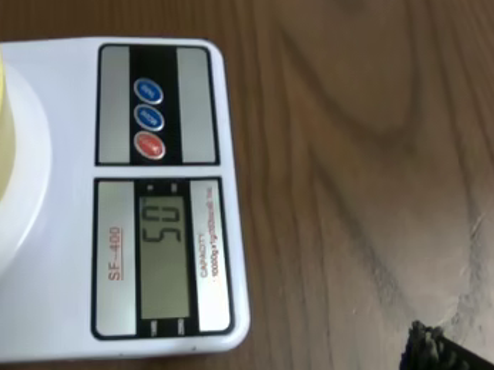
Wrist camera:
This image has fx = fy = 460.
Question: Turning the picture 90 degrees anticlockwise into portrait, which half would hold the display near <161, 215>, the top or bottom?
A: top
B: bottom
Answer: B

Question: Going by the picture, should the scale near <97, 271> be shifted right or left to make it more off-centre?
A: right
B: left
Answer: B

